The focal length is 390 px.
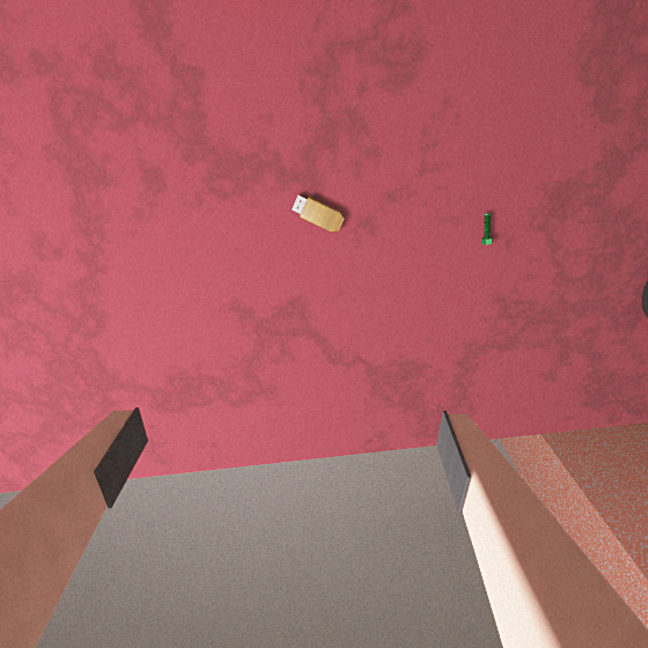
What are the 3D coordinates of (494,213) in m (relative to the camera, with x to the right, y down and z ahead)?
(0.158, -0.103, 0.365)

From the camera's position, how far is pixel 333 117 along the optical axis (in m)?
0.330

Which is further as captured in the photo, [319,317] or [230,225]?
[319,317]

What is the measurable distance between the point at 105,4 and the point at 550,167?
383mm

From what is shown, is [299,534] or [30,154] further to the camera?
[299,534]

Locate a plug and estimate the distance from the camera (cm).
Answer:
(318, 213), 35.5 cm

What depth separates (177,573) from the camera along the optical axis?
1.833 m

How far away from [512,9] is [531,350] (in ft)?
1.011

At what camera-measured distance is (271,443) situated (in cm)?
48.3

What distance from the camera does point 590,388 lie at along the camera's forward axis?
17.72 inches

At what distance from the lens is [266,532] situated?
5.629ft

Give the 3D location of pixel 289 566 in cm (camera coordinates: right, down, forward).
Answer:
(-15.8, 111.9, 181.5)

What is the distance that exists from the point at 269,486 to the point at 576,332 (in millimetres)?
1432

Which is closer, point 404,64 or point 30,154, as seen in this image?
point 404,64

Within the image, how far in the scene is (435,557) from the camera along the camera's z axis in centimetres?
179.2

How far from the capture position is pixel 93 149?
0.340 m

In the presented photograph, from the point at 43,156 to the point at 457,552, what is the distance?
204.3 centimetres

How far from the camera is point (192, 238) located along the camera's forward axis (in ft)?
1.227

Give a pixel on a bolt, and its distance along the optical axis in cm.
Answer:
(487, 230), 36.5 cm
